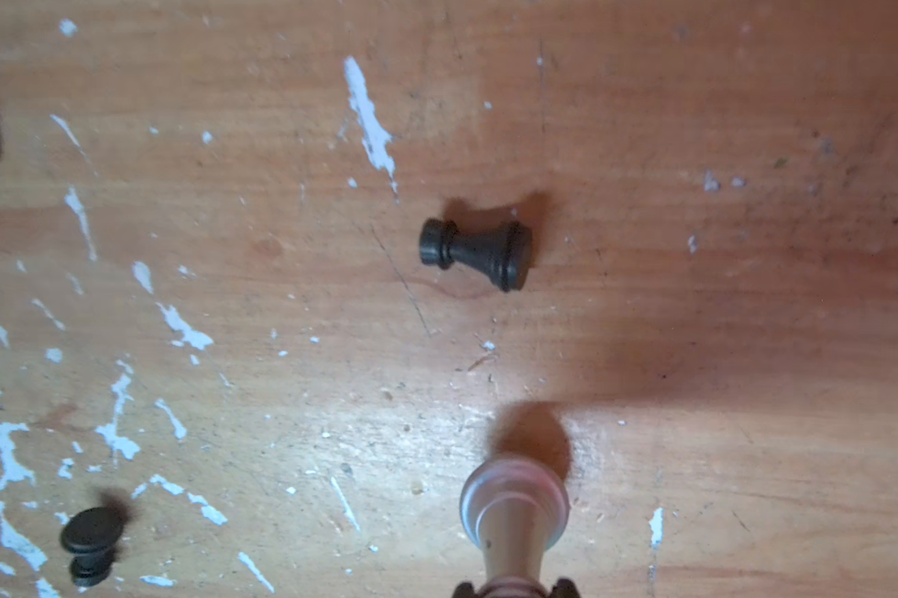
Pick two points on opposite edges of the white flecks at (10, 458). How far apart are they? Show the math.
Physical size ≈ 2.4 cm
Opposite edges: (6, 422), (14, 481)
Size in the image = √((14 − 6)² + (481 − 422)²) = 60 px
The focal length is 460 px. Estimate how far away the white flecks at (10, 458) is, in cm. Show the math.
Depth = focal length × physical size / size in the image = 460 × 2.4 / 60 = 18.4 cm
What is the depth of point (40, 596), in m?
0.20
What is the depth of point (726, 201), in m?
0.12
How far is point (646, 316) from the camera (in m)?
0.13
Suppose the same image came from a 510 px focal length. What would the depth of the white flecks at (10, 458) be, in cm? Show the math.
Depth = focal length × physical size / size in the image = 510 × 2.4 / 60 = 20.4 cm
